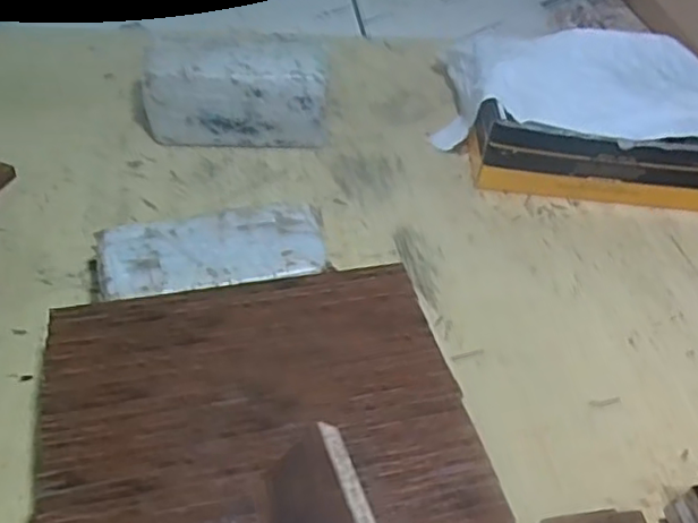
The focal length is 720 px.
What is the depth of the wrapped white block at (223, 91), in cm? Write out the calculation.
Edges: (141, 90), (326, 90)
Real span ≈ 22.4 cm
Span in the image = 326 − 141 = 185 px
Distance from the camera = focal length × real span ÷ span in the image = 720 × 22.4 ÷ 185 = 87.2 cm
